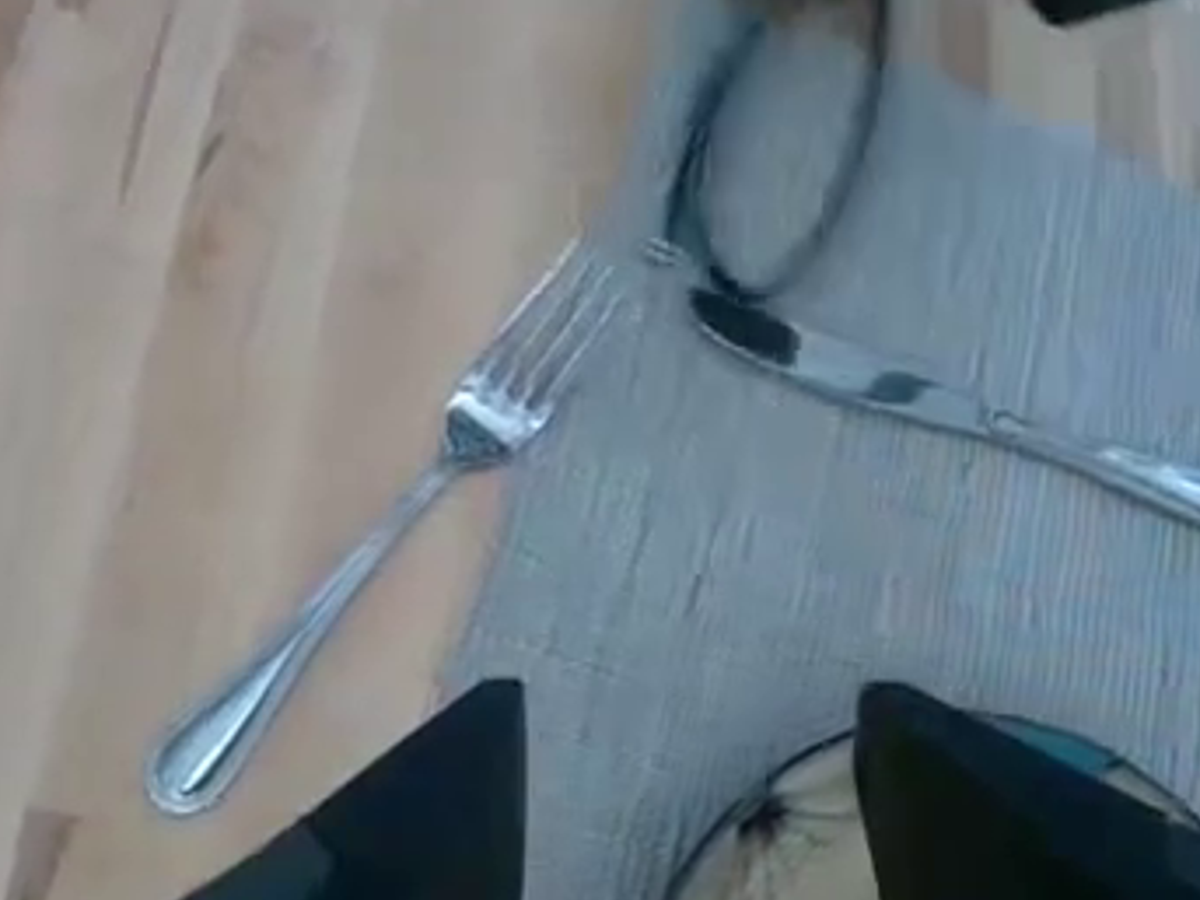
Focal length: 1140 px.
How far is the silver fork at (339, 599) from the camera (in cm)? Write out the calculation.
Actual span ≈ 20.8 cm
Edge pixels: (168, 811), (610, 267)
Span in the image = √((610 − 168)² + (811 − 267)²) = 701 px
Depth = focal length × actual span / span in the image = 1140 × 20.8 / 701 = 33.8 cm
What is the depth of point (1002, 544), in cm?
37.2
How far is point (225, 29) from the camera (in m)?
0.358
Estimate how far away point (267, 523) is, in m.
0.317
